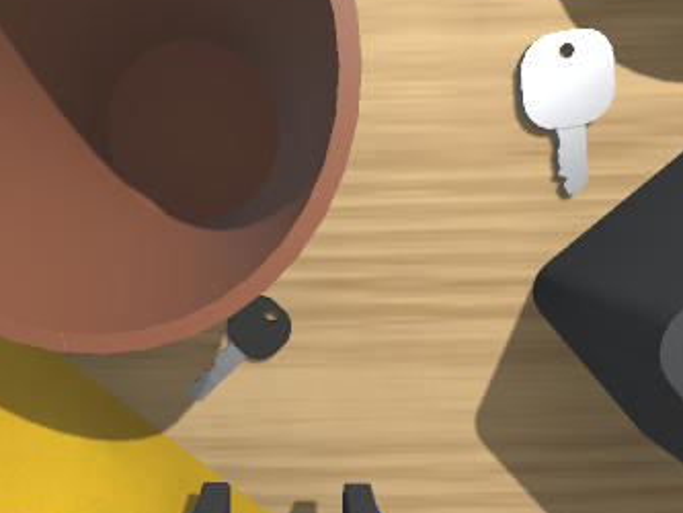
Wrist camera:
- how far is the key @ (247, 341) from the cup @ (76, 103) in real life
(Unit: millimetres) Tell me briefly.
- ~79 mm
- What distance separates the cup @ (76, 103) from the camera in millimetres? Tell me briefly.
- The depth is 128 mm.
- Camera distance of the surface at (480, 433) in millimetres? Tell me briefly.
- Roughly 168 mm from the viewpoint.
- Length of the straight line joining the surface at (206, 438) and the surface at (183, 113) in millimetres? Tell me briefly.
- Close to 100 mm.
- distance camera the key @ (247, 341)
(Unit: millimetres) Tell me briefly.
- Roughly 156 mm from the viewpoint.
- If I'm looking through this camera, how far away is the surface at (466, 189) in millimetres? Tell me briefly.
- About 158 mm from the camera.
